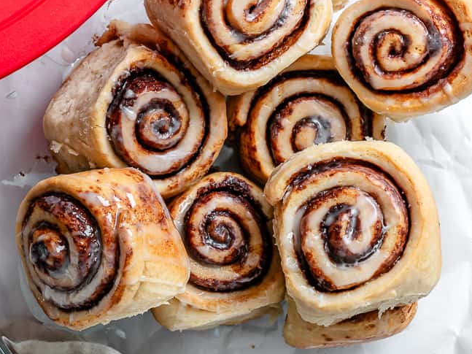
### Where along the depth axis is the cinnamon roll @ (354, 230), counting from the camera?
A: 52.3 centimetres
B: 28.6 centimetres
A

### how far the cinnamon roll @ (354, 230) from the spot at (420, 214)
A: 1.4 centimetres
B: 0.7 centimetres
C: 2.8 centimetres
C

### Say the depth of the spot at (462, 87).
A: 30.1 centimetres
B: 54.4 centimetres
B

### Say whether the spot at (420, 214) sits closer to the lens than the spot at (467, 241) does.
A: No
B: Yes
B

